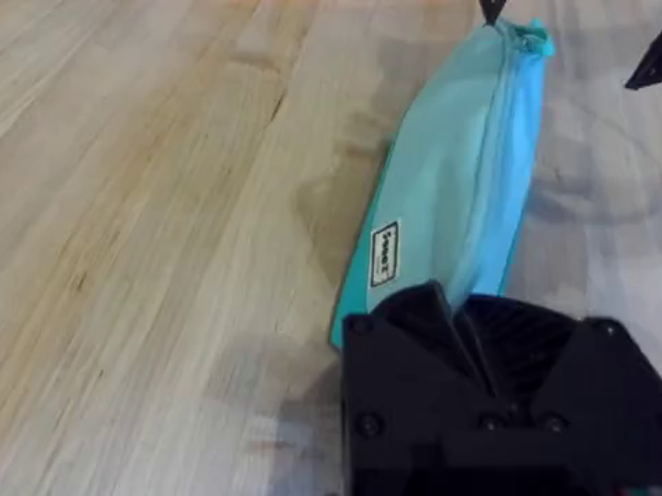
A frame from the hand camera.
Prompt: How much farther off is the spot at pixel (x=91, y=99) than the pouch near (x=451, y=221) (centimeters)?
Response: 10 cm.

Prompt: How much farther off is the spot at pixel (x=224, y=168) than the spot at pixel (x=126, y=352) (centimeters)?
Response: 7 cm.

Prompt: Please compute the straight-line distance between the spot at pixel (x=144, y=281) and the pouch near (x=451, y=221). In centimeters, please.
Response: 16 cm.

